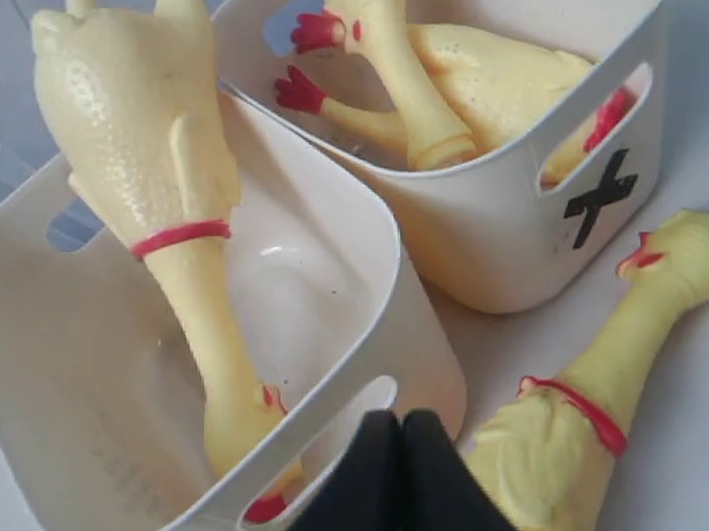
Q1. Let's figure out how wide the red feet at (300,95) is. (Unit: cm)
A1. ~2.4 cm.

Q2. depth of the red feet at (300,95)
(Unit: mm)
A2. ~434 mm.

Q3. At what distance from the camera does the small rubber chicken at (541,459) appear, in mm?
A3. ~259 mm.

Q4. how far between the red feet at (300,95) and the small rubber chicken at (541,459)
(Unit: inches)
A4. ~11.2 in.

